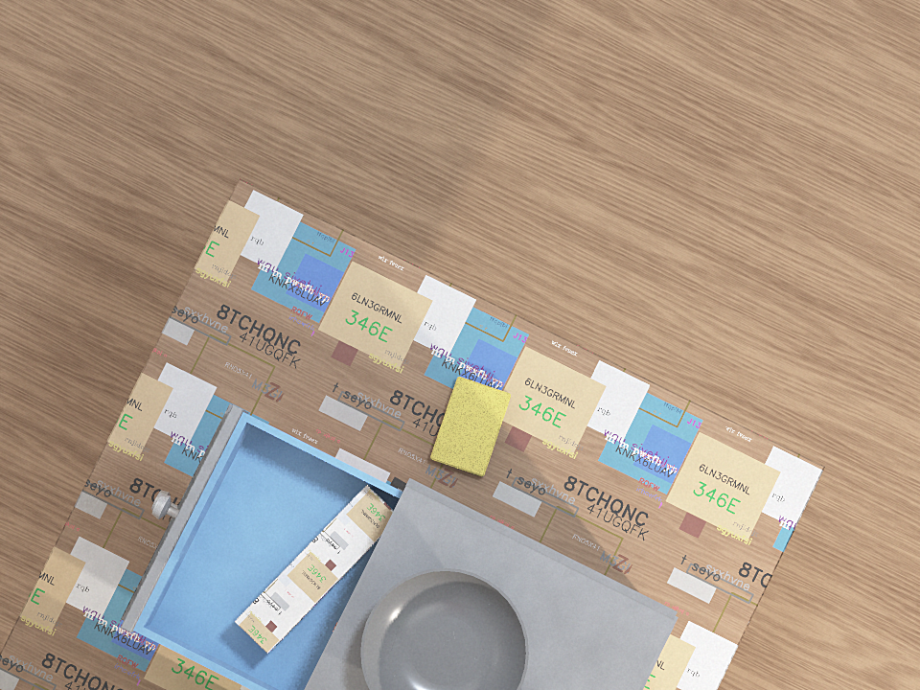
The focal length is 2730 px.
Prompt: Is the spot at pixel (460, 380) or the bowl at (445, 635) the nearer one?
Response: The bowl at (445, 635)

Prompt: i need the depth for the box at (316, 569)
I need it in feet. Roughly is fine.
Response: 9 ft

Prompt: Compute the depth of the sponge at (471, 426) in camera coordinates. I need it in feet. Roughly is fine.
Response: 11 ft

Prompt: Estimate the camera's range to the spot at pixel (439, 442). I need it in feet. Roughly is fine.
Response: 11 ft

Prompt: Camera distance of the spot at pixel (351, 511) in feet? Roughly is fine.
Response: 10 ft

